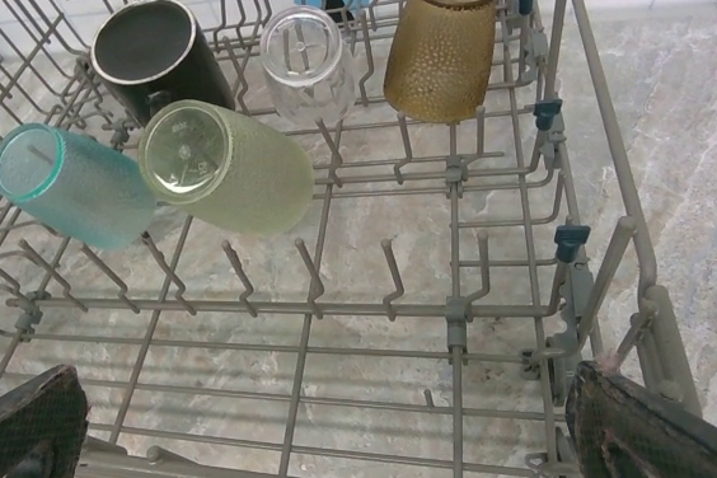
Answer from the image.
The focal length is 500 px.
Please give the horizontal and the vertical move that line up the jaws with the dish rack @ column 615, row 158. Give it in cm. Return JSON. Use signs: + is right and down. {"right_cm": 10.3, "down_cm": -1.3}
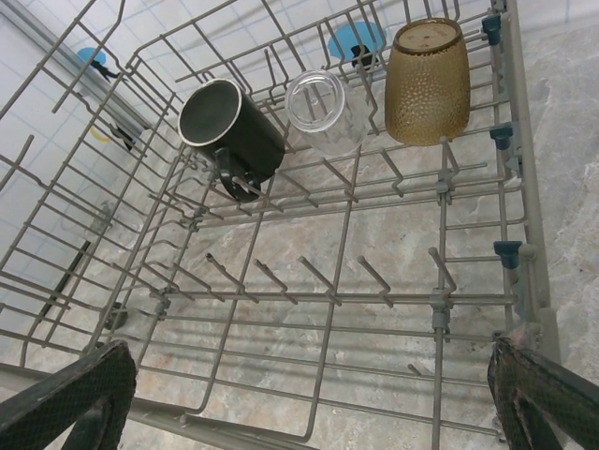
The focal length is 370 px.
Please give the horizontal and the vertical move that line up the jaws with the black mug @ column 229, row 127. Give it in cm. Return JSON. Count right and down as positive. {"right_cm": -7.7, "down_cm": -0.3}
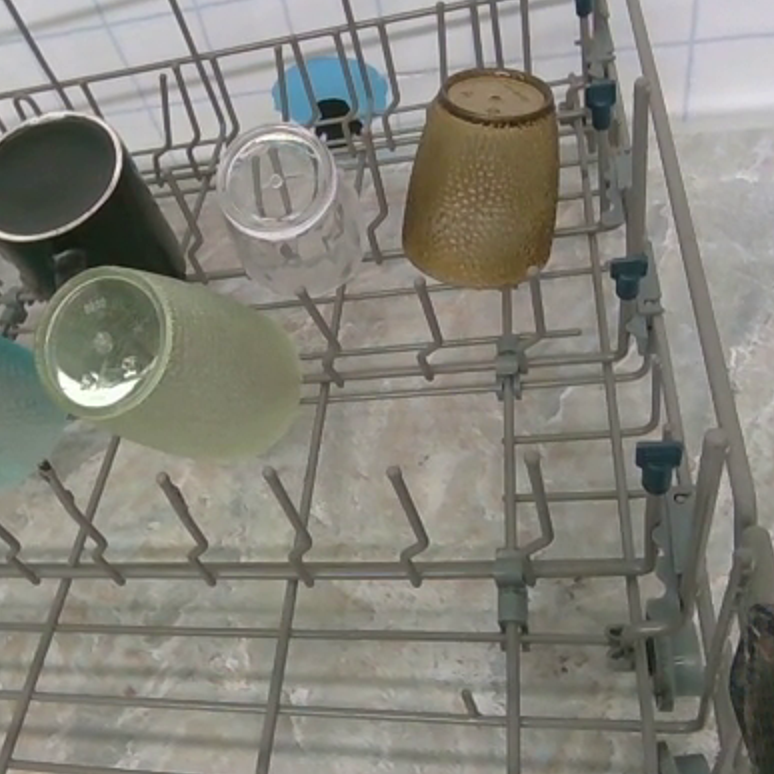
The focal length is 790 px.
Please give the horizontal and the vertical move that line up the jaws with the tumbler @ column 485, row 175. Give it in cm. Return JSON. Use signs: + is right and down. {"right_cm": 5.8, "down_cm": 0.0}
